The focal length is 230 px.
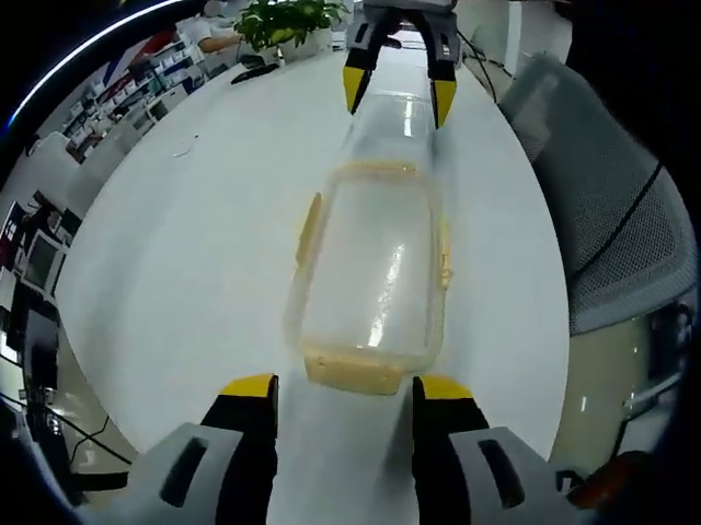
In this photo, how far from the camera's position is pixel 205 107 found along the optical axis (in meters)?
0.453

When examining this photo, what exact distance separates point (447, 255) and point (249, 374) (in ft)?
0.582

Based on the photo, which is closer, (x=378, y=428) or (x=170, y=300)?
(x=378, y=428)

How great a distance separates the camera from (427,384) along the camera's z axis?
95 mm

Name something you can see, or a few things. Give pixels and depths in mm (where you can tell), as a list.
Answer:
- white table [197, 252]: 205 mm
- grey mesh chair [612, 186]
- potted plant [279, 22]

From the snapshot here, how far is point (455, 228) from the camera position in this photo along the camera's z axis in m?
0.181

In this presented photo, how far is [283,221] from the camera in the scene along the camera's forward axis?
204mm

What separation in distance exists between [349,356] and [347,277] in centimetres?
5.8

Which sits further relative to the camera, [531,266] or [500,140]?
[500,140]

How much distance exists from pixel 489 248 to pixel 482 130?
21.2cm

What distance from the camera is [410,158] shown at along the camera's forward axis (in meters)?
0.224

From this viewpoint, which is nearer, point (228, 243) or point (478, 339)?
point (478, 339)

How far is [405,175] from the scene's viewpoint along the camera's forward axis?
21.2 cm

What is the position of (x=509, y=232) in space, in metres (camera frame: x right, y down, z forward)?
(0.150, -0.035, 0.173)

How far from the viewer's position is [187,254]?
0.206 meters

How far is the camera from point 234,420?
65mm

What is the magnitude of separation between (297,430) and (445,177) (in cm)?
25.6

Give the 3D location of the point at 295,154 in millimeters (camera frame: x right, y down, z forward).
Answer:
(-61, -138, 248)
